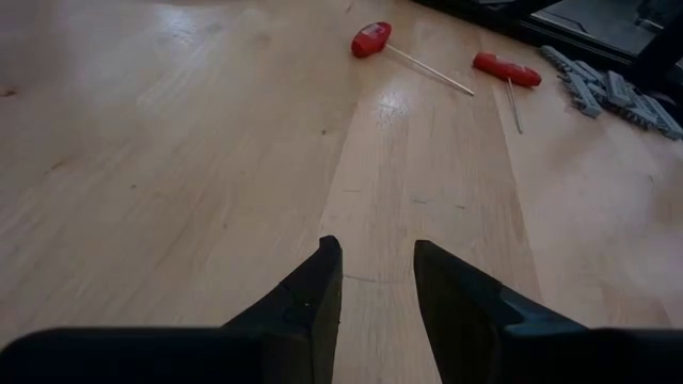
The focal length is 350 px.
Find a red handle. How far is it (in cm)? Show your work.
Position in the image: (489, 63)
Opposite edges: (474, 57), (539, 83)
Apparent size = √((539 - 474)² + (83 - 57)²) = 70 px
Physical size ≈ 7.5 cm
Depth = focal length × physical size / apparent size = 350 × 7.5 / 70 = 37.5 cm
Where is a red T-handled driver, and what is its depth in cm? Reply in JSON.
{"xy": [368, 43], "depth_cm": 31.9}
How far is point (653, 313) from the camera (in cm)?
20.5
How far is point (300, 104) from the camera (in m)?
0.250
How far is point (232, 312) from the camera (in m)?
0.143
